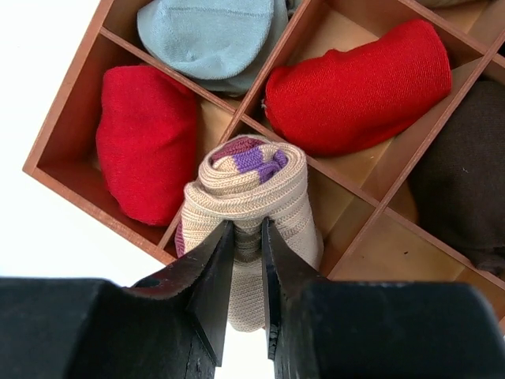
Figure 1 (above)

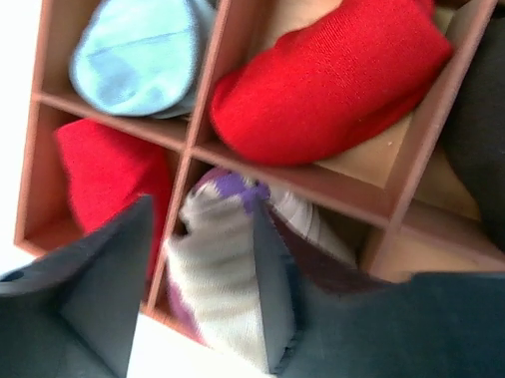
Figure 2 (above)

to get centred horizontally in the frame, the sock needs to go left.
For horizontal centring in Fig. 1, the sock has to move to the right.
